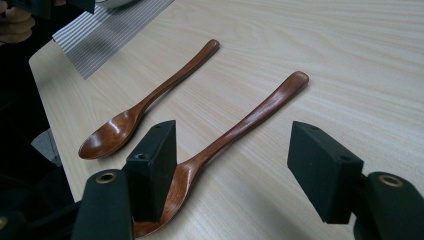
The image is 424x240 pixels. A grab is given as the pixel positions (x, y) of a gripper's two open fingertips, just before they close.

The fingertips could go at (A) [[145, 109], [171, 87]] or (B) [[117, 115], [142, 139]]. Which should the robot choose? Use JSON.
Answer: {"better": "B", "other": "too_narrow"}

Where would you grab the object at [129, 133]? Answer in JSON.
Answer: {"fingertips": [[115, 113], [129, 159]]}

